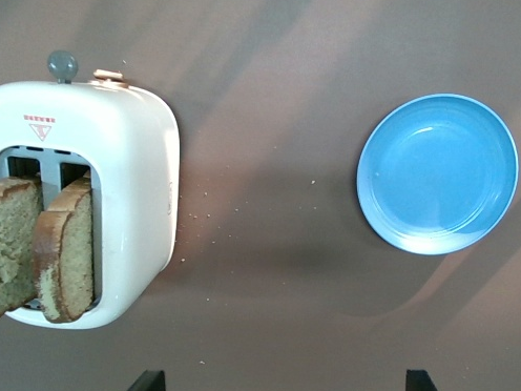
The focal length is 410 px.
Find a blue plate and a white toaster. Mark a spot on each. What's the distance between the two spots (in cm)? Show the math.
Blue plate: at (438, 175), depth ≈ 51.5 cm
White toaster: at (131, 168), depth ≈ 35.2 cm
Difference across the image ≈ 31.6 cm
Depth difference = 51.5 − 35.2 = 16.3 cm
Distance = √(difference across the image² + depth difference²) = √(31.6² + 16.3²) = 35.6 cm
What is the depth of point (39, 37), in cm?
45.1
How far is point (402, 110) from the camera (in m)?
0.479
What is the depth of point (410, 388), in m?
0.156
